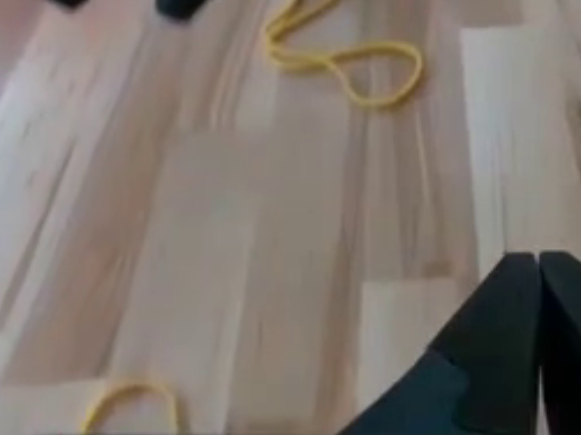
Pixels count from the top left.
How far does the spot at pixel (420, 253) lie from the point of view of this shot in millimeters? 288 mm
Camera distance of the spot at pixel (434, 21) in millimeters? 368 mm
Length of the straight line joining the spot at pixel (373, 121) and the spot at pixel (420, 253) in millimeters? 76 mm
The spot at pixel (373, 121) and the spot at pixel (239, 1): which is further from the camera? the spot at pixel (239, 1)
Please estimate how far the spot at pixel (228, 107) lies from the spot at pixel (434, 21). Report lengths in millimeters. 109 mm
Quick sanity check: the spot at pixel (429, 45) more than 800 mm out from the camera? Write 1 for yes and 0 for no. 0
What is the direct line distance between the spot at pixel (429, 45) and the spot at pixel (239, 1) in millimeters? 111 mm
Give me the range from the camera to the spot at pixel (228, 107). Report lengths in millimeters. 361 mm
